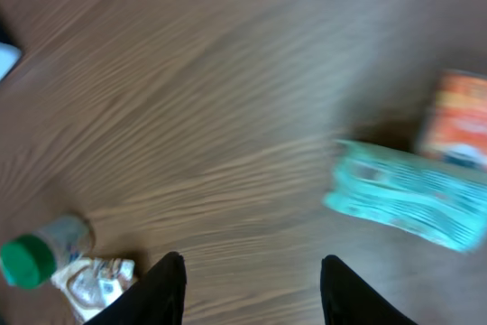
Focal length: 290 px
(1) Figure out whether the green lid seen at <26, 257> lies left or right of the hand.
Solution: Left
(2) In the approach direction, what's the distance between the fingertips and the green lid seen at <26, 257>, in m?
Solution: 0.196 m
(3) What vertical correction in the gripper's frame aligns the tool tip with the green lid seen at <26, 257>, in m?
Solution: Down 0.180 m
